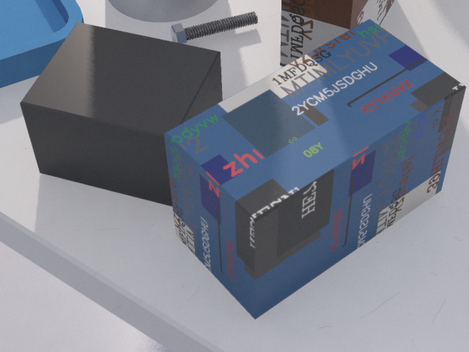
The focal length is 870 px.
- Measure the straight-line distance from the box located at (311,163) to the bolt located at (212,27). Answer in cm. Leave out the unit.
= 19
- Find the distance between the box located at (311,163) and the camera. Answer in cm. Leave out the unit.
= 36
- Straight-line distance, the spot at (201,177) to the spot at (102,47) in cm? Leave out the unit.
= 12
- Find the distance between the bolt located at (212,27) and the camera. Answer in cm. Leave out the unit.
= 52
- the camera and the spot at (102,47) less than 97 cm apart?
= Yes.
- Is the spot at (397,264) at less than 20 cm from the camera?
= No.
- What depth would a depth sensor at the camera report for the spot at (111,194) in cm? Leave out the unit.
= 44
